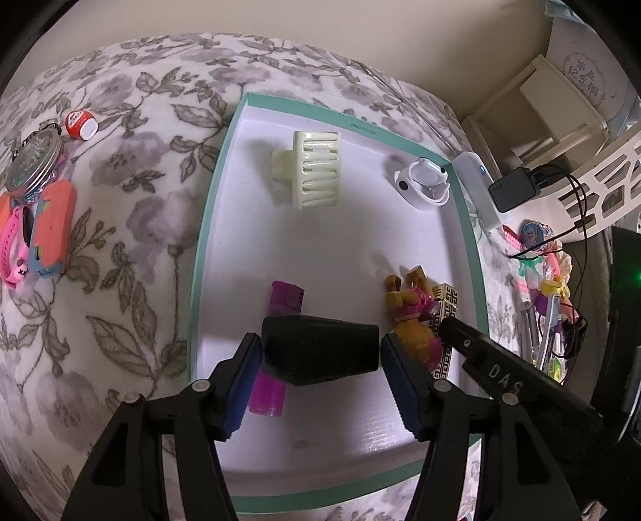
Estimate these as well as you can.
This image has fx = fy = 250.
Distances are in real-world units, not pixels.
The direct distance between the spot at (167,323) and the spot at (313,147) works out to 13.7 cm.
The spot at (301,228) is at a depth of 17.2 cm.
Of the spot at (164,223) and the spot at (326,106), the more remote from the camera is the spot at (326,106).
